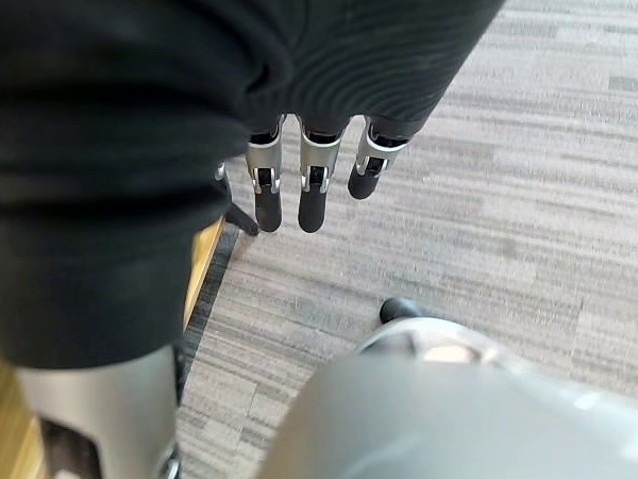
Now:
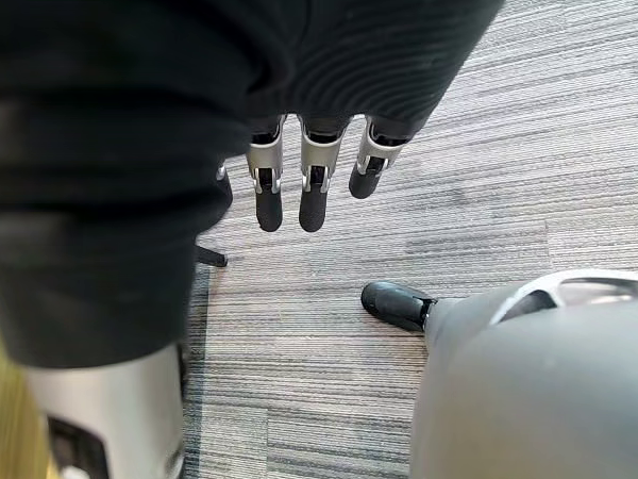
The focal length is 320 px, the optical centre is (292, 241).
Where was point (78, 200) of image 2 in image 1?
on the gripper
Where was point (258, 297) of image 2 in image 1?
[280, 277]
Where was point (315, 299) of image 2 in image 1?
[335, 297]
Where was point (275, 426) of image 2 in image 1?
[260, 402]
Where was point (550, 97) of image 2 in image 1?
[627, 184]
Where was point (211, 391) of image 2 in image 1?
[206, 349]
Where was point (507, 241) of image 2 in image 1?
[541, 305]
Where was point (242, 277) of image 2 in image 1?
[270, 252]
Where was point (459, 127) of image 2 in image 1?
[532, 181]
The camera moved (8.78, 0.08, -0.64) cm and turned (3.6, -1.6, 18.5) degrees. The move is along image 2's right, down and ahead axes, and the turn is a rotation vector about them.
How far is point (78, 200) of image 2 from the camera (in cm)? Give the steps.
Match in image 1: it moves with the camera, so can't triangulate
Depth by eye ~ 4.3 cm
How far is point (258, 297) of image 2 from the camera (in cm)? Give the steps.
Match in image 1: (280, 277)
Lens distortion: small
Corrected for the turn = (280, 277) rotated by (-3.6, 1.6, -18.5) degrees = (304, 298)
Parallax in x = 304 - 258 = 46 px
Pixels from centre = 304 - 292 = 12 px
Depth = (focal length * move right - pixels from centre * move ahead) / parallax = (320 * 8.78 - 12 * (-0.64)) / 46 = (2809.6 - (-7.68)) / 46 = 2817.28 / 46 = 61.2 cm
